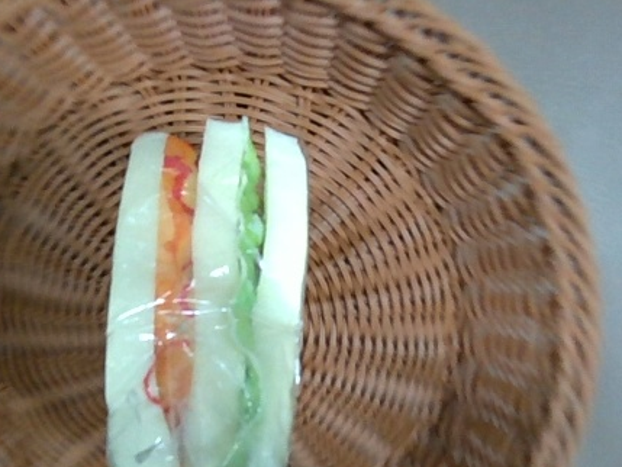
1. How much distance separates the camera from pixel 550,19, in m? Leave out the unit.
0.253
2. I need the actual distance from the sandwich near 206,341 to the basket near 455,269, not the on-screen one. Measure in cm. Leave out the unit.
15.8
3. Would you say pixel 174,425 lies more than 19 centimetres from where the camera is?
no
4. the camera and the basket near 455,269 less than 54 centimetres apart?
yes
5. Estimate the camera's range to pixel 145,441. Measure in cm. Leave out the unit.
10.8
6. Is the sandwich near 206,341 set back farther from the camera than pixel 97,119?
no
